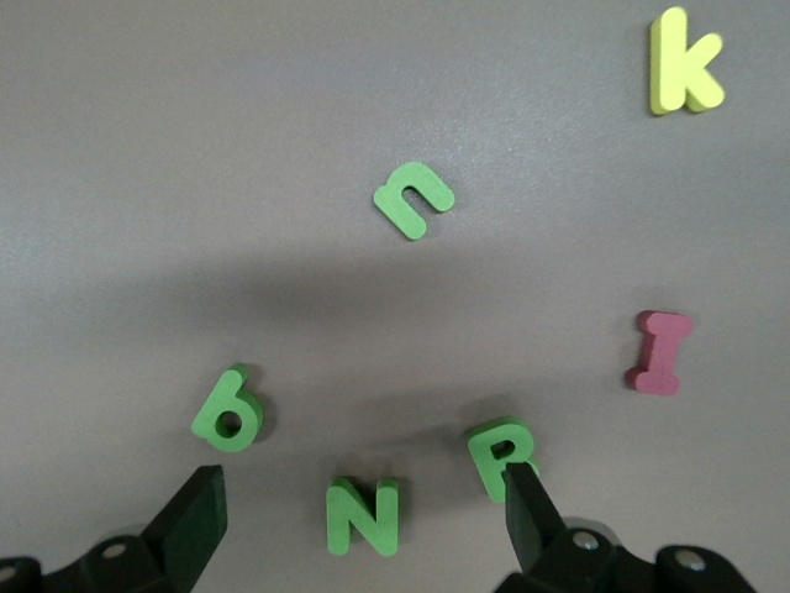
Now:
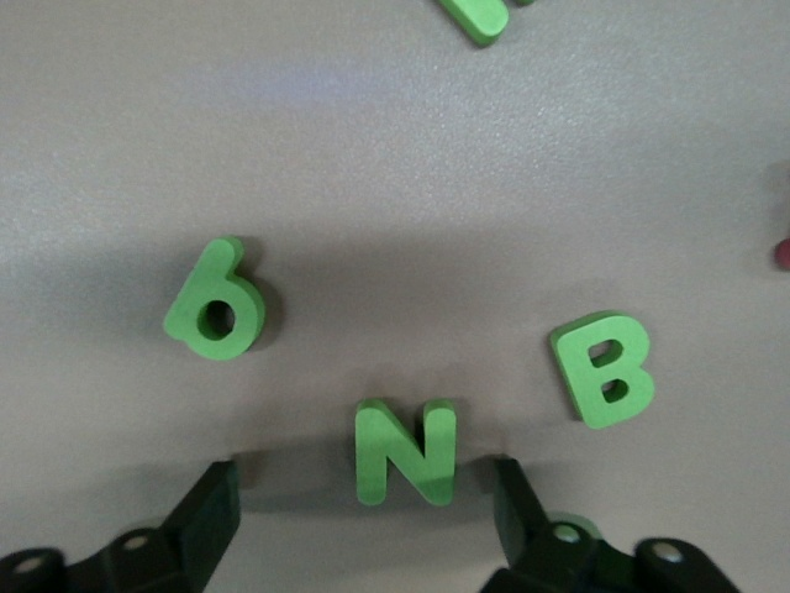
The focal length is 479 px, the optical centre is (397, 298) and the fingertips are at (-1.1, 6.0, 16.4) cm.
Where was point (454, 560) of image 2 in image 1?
out of view
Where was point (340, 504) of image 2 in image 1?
[315, 555]
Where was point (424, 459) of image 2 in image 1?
[376, 522]
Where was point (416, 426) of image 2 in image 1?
[370, 498]
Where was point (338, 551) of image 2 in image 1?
[316, 586]
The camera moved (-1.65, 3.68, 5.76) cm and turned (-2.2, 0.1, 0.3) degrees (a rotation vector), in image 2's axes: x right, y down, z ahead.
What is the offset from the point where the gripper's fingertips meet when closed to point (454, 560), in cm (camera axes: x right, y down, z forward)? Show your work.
In image 1: out of view, so can't triangulate
Depth by eye ≈ 15.4 cm
Right of the camera = (x - centre x) × depth / focal length = (454 - 397) × 15.4 / 479 = 1.8 cm
Down from the camera = (y - centre y) × depth / focal length = (560 - 298) × 15.4 / 479 = 8.4 cm
Offset = (right, down, depth) - fingertips = (1.8, 8.4, 15.4) - (-1.1, 6.0, 16.4) = (2.9, 2.4, -1.0) cm
If I closed now, would that point be between the fingertips? no
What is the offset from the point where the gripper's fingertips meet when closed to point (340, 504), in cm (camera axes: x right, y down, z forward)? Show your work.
In image 1: (315, 555)
Lens distortion: small
Corrected for the turn = (315, 555) rotated by (2.2, -0.1, -0.3) degrees = (317, 532)
Parallax in y = 532 - 504 = 28 px
Pixels from centre = 532 - 298 = 234 px
Depth = (focal length × move down - pixels from centre × move ahead) / parallax = (479 × 3.68 - 234 × 5.76) / 28 = (1762.72 - 1347.84) / 28 = 414.88 / 28 = 14.8 cm
Right of the camera = (x - centre x) × depth / focal length = (340 - 397) × 14.8 / 479 = -1.8 cm
Down from the camera = (y - centre y) × depth / focal length = (504 - 298) × 14.8 / 479 = 6.4 cm
Offset = (right, down, depth) - fingertips = (-1.8, 6.4, 14.8) - (-1.1, 6.0, 16.4) = (-0.7, 0.4, -1.6) cm
If I closed now, would that point be between the fingertips? yes
